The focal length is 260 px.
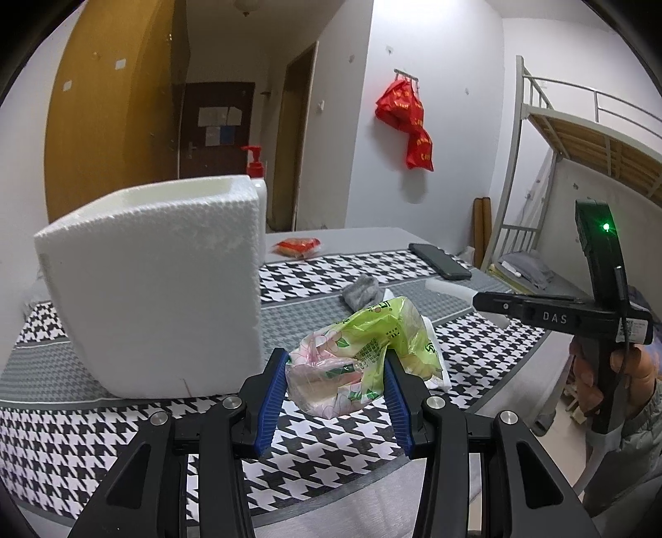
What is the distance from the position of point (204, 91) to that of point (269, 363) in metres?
4.06

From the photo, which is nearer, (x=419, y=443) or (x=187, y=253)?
(x=419, y=443)

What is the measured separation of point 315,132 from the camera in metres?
1.69

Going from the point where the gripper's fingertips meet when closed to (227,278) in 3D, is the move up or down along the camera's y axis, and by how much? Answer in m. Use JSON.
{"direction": "up", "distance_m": 0.040}

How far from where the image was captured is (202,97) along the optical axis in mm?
2474

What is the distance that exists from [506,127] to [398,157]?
4.783 feet

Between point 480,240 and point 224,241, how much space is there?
98.46 inches

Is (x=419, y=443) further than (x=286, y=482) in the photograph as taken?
No

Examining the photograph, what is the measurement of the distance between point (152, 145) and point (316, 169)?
1344 millimetres

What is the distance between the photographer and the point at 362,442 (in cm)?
17.6

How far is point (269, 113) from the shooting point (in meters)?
2.67

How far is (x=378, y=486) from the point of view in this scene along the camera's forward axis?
14.1 centimetres

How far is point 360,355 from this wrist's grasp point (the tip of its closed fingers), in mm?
25

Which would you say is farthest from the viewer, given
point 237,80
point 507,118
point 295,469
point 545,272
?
point 237,80

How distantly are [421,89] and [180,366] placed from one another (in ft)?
6.19

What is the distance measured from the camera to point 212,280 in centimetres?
14.3

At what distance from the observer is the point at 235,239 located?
0.448 ft

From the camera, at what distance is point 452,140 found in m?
1.55

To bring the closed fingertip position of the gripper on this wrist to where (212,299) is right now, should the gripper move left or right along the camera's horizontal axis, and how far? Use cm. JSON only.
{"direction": "left", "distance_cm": 7.6}

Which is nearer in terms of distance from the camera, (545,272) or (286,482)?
(286,482)

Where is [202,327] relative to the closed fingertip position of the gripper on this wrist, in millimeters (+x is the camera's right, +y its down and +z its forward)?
(-88, -8, 25)

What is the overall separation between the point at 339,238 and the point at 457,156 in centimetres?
171.2

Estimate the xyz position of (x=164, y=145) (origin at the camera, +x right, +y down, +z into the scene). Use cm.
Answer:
(-165.7, -140.8, 180.5)

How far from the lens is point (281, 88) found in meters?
2.21

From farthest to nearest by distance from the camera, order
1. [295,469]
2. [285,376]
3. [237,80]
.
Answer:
[237,80]
[295,469]
[285,376]

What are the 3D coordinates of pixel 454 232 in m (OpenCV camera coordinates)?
(1.085, -0.493, 2.056)

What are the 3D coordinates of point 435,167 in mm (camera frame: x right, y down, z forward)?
(753, -886, 1614)
